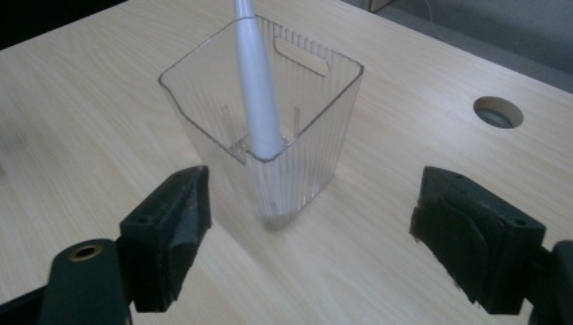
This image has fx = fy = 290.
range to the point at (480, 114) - 331 millimeters.
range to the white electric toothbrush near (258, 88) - 216 millimeters.
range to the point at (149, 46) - 404 millimeters.
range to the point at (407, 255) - 229 millimeters.
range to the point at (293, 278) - 221 millimeters.
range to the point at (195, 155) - 292 millimeters.
